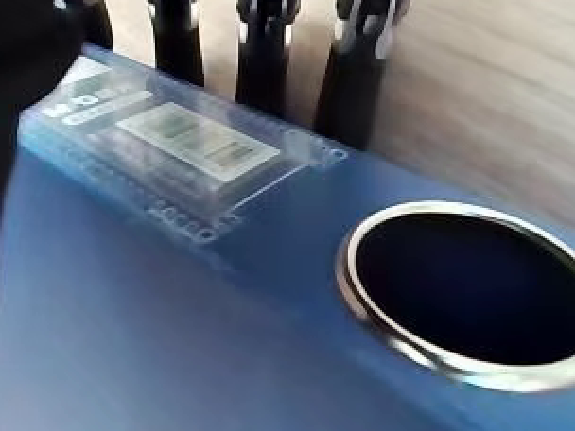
(1) Am I right that the spot at column 67, row 305 is closer to the camera than the spot at column 176, row 227, or not?
(A) Yes
(B) No
Solution: (B)
(2) The spot at column 17, row 51 is how far from the camera?
(A) 8.4 cm
(B) 5.9 cm
Solution: (B)
(3) Please tell me the depth of the spot at column 27, row 120 as seen from the camera.
(A) 2.7 cm
(B) 7.7 cm
(C) 4.6 cm
(D) 12.9 cm
Solution: (D)
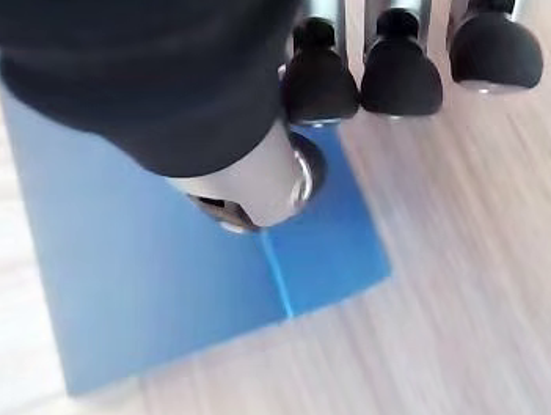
(4) Am I right that the spot at column 250, row 13 is closer to the camera than the spot at column 87, row 255, or not?
(A) No
(B) Yes
Solution: (B)
(5) The spot at column 90, row 151 is how far from the camera?
(A) 8.2 cm
(B) 4.5 cm
(C) 27.0 cm
(D) 14.8 cm
Solution: (C)
(6) Please tell me the depth of the spot at column 255, row 68 as seen from the camera.
(A) 33.2 cm
(B) 7.3 cm
(C) 3.4 cm
(D) 15.6 cm
Solution: (B)
